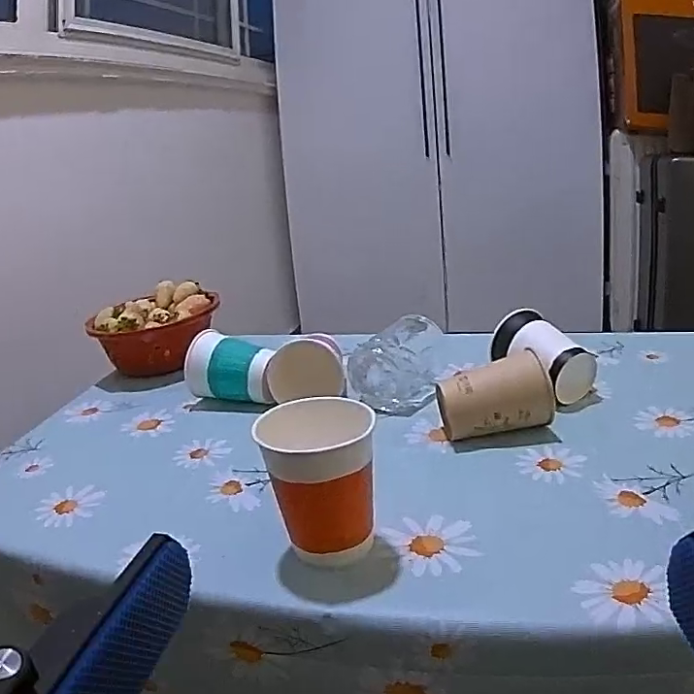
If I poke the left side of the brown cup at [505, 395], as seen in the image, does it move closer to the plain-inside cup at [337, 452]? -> No
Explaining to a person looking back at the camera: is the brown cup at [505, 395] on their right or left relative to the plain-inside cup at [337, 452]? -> Left
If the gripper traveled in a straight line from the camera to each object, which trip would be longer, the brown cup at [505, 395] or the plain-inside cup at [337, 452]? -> The brown cup
